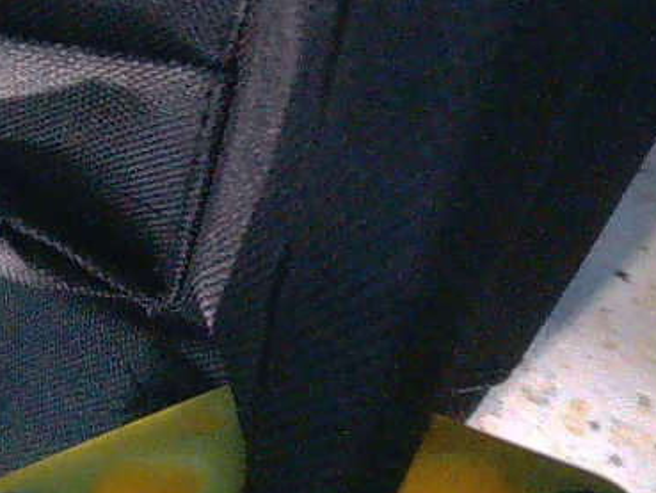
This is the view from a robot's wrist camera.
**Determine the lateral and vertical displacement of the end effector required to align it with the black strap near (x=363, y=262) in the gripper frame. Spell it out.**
right one centimetre, up four centimetres

